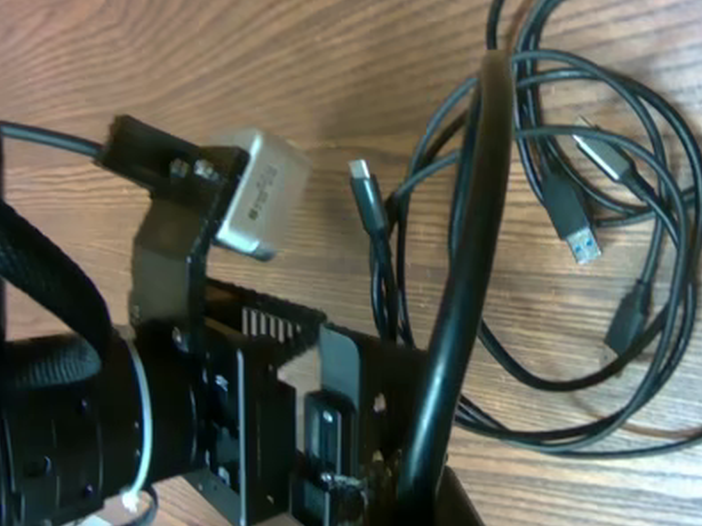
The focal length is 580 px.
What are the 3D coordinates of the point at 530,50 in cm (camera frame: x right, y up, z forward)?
(7.7, 9.1, 24.1)

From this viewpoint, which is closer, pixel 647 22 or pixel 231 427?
pixel 231 427

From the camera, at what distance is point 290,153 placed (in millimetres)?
204

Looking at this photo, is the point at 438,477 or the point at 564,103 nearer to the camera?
the point at 438,477

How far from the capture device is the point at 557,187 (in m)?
0.244

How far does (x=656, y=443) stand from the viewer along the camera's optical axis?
0.260m

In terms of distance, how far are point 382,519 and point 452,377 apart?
20 millimetres

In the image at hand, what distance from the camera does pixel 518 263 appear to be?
28.5 cm

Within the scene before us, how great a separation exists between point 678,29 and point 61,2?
45.8 centimetres

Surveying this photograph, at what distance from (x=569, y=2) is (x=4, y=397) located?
24.8cm

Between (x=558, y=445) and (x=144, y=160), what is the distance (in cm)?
23.1

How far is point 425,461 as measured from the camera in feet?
0.250

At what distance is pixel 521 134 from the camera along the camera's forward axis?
255 mm

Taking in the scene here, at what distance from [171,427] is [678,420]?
0.720 feet

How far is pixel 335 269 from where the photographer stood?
36.8 cm

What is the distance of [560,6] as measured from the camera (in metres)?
0.241

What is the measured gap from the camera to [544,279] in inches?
10.91

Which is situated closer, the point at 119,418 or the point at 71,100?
the point at 119,418

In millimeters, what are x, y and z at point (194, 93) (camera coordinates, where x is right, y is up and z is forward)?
(-104, 115, 410)

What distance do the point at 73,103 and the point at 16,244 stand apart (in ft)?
1.394

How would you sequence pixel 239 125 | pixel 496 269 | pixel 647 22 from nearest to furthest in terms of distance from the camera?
pixel 647 22 → pixel 496 269 → pixel 239 125

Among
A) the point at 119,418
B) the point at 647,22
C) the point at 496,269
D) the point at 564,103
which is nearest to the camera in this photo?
the point at 119,418

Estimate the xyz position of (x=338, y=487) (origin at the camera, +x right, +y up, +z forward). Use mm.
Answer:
(-4, -72, 183)
